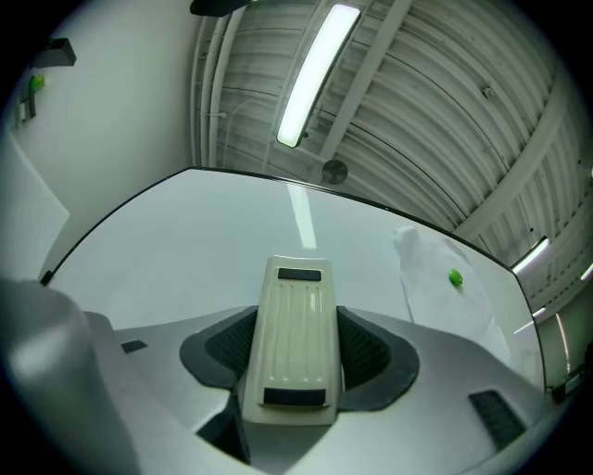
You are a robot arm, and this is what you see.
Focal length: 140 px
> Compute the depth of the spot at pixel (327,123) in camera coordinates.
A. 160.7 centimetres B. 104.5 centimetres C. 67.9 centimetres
B
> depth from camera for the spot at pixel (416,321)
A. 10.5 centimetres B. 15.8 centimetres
A
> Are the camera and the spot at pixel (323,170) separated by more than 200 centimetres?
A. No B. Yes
A
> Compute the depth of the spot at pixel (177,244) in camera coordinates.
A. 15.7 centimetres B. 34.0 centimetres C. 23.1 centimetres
A
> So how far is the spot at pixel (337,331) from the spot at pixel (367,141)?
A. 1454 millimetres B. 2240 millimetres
A
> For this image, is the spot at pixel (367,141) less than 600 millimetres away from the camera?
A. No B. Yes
A
